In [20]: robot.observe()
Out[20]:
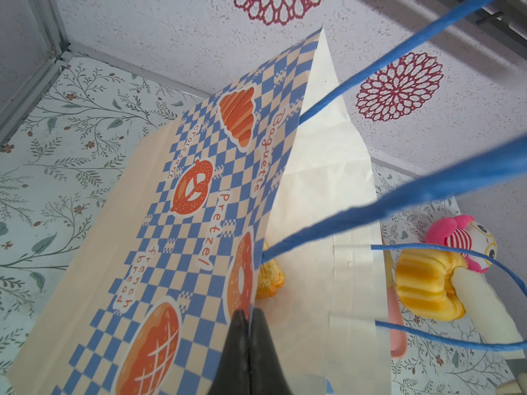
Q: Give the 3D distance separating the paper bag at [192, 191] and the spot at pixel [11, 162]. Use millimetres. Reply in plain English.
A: Around 353 mm, point to point.
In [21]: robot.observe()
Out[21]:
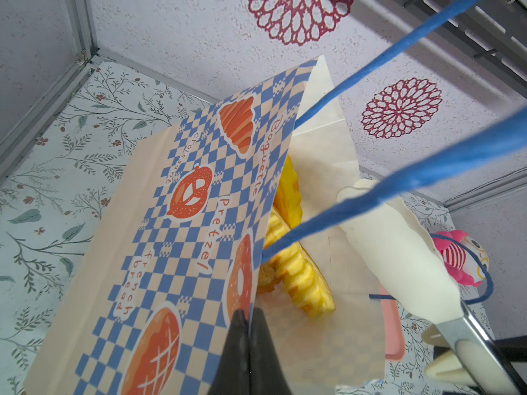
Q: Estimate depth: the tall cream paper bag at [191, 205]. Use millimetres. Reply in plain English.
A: It's about 169 mm away.
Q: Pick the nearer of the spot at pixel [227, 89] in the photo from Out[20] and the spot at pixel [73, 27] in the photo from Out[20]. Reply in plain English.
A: That would be the spot at pixel [227, 89] in the photo from Out[20].
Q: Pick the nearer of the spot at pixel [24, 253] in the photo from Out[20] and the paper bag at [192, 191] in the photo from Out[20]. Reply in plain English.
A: The paper bag at [192, 191] in the photo from Out[20] sits closer.
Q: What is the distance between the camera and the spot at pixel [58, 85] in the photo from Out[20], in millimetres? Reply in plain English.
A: The depth is 390 mm.
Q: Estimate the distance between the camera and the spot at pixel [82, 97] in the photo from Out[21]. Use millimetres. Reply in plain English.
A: Roughly 406 mm.
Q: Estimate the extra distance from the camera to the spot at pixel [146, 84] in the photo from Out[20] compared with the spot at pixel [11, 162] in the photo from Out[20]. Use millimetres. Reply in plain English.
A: Something like 155 mm.
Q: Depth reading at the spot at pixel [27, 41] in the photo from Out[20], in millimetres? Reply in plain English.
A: Roughly 395 mm.
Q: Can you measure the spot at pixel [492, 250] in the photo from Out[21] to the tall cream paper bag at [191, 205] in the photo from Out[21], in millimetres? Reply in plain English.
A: Roughly 969 mm.
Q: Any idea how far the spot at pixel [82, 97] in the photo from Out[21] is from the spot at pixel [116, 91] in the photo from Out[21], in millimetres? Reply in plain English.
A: Looks like 62 mm.
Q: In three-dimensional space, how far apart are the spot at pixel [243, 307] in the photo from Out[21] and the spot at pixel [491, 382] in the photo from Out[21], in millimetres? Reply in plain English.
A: 177 mm
